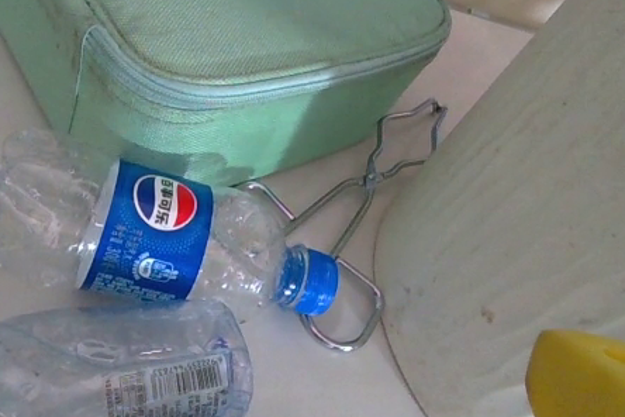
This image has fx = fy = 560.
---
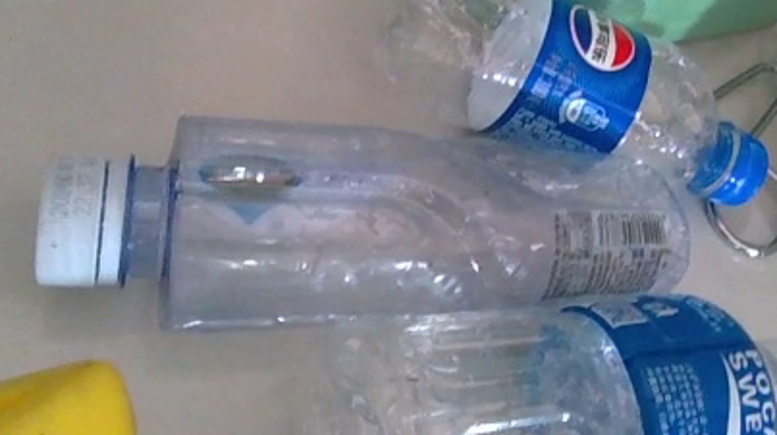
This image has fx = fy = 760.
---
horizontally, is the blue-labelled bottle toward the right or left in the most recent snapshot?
Right.
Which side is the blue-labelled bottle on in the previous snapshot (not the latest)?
Left.
